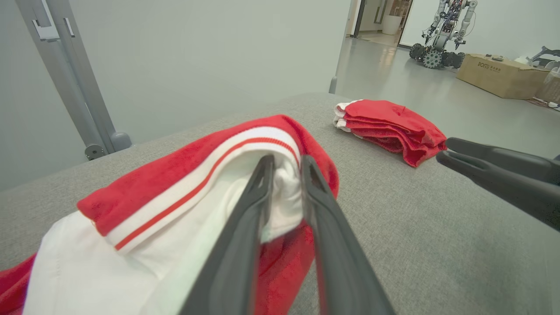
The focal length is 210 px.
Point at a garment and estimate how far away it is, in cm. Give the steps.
Location: (379, 120)
Edge pixels: (381, 146), (401, 105)
Size in the image = sqrt((401 - 381)^2 + (146 - 105)^2) = 46 px
Real size ≈ 7.4 cm
Depth = focal length * real size / size in the image = 210 * 7.4 / 46 = 33.8 cm
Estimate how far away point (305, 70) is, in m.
0.960
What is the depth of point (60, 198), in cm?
21.5
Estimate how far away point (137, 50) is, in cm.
49.0
